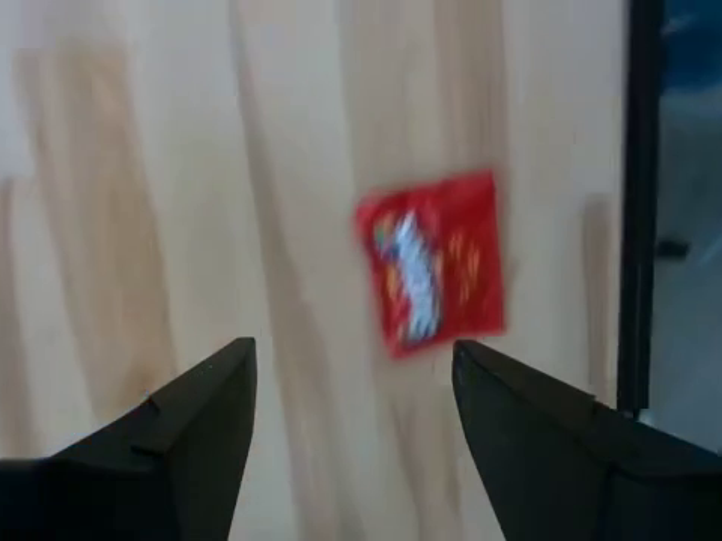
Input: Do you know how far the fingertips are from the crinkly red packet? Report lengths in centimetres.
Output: ~13.2 centimetres
